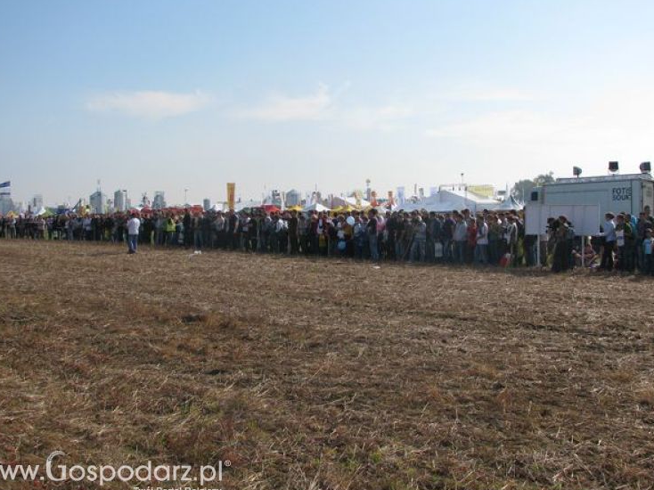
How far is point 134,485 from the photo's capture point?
14.1 ft

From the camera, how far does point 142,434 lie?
515cm

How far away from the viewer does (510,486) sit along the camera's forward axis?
432 cm

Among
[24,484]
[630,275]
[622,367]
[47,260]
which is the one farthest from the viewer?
[47,260]

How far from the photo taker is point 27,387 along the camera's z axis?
6.30 m

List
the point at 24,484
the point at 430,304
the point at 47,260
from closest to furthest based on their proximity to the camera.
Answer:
the point at 24,484 → the point at 430,304 → the point at 47,260

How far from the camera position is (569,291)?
44.2 feet

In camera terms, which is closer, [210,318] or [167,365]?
[167,365]

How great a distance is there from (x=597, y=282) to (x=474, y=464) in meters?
11.9

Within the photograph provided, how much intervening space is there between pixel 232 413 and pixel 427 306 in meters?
6.33

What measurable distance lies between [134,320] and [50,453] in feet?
17.1

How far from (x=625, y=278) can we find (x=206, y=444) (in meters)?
14.1

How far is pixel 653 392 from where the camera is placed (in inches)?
243

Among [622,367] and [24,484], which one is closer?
[24,484]

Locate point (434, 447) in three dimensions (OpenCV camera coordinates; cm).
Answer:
(86, 162, 493)

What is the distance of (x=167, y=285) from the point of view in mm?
14241

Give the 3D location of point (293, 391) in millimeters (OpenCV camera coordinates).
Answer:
(-341, 1494, 6276)

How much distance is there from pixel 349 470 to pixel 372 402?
1438 mm

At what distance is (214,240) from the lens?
1145 inches

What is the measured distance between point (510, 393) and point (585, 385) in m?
0.95

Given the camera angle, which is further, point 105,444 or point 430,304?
point 430,304

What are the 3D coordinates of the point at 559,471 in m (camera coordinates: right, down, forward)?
(1.70, 1.66, 4.54)

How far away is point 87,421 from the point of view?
211 inches
